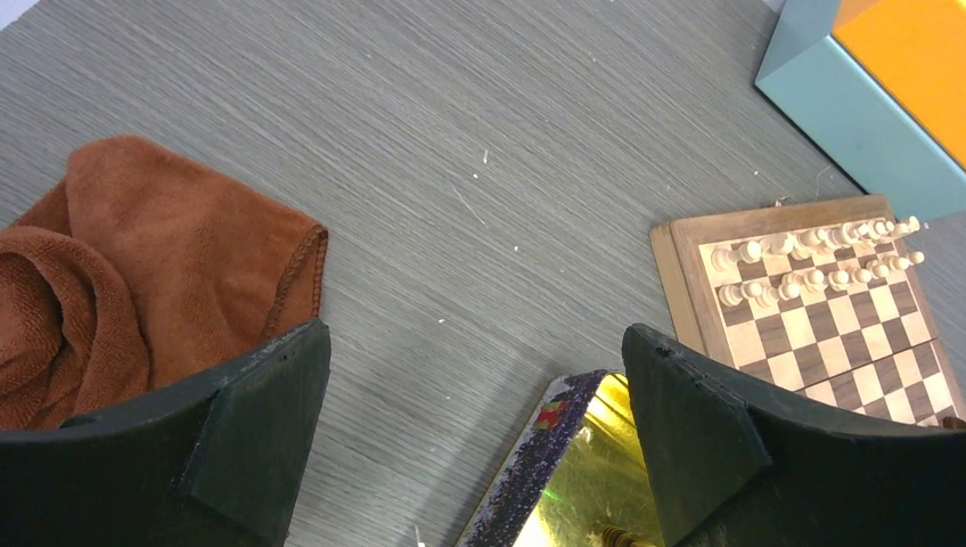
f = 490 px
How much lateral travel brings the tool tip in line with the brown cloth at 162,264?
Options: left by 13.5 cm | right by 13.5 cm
left by 13.5 cm

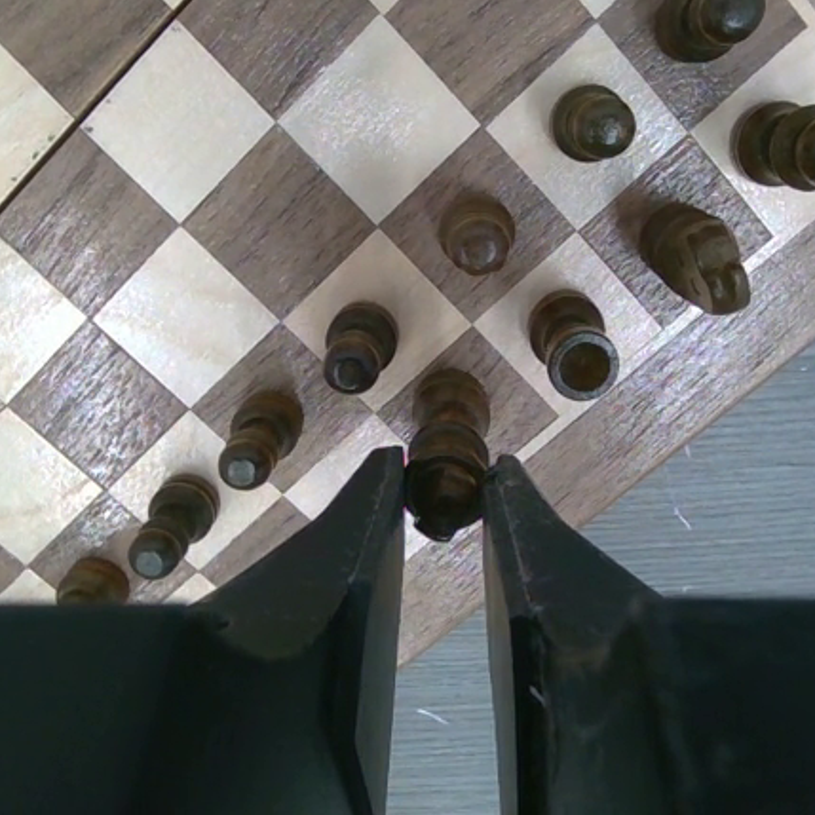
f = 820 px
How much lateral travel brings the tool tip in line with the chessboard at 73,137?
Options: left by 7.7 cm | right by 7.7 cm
left by 7.7 cm

